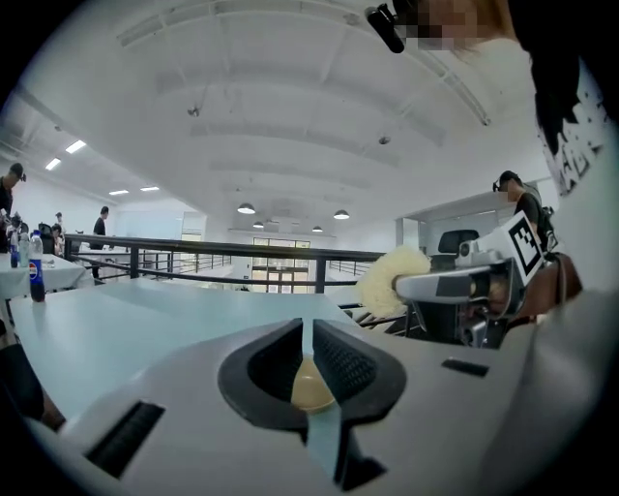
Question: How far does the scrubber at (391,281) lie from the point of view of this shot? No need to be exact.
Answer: approx. 15cm

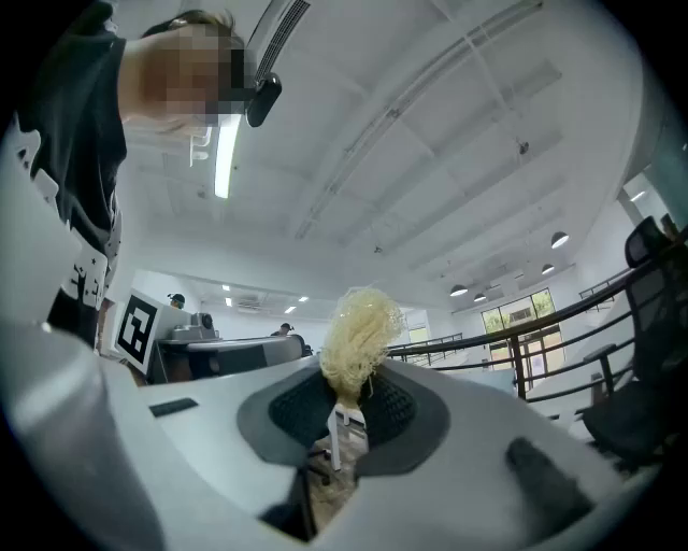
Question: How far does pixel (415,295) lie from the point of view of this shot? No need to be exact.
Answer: approx. 561cm

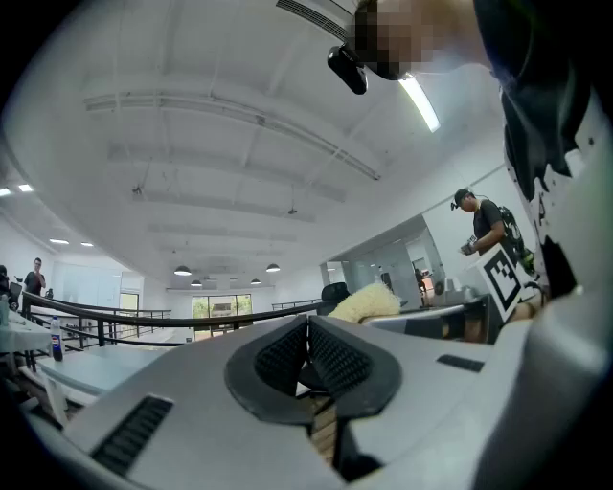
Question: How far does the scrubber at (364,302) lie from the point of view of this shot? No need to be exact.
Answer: approx. 15cm

